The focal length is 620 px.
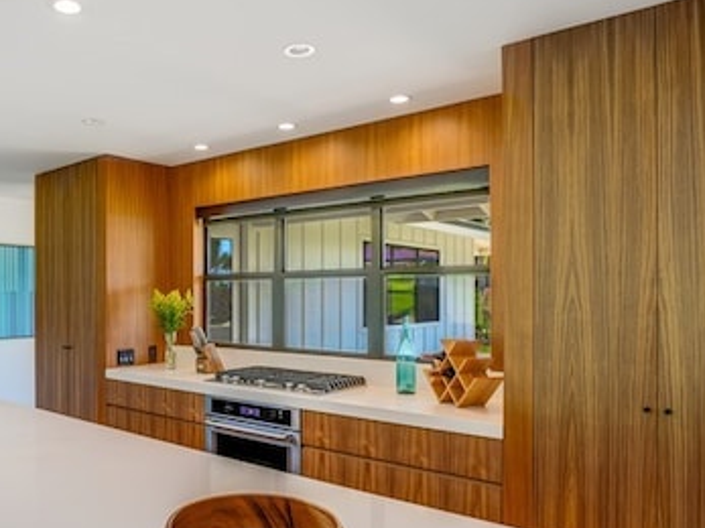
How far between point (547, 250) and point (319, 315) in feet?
5.70

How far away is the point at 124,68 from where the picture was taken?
2395mm

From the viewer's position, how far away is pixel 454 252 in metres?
3.43

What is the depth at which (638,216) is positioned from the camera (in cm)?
221

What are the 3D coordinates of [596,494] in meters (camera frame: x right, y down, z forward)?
(0.79, 0.78, 2.20)

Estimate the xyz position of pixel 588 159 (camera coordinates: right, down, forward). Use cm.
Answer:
(78, -35, 230)

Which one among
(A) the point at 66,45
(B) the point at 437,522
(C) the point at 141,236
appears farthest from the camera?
(C) the point at 141,236

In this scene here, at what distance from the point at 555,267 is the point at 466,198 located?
3.41 feet

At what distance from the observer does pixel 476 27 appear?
7.47 ft

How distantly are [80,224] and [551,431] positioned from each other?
3134 millimetres

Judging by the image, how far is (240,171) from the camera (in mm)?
3914

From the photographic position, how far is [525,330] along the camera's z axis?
2386 millimetres

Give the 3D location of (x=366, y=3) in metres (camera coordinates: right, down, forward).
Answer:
(0.03, -0.82, 2.03)

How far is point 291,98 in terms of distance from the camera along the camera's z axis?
293 centimetres

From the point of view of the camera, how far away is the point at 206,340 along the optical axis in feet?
12.0

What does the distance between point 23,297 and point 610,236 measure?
17.8ft

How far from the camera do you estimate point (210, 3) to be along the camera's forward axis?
1.92m

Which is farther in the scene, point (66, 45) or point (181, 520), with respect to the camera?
point (66, 45)

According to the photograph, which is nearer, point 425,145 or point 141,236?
point 425,145

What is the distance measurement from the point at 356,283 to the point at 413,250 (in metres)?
0.38

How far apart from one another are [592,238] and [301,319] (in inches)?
78.7

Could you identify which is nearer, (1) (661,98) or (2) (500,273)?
(1) (661,98)

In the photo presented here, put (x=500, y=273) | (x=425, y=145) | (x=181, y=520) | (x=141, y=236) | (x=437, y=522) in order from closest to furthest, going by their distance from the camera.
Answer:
(x=181, y=520), (x=437, y=522), (x=500, y=273), (x=425, y=145), (x=141, y=236)
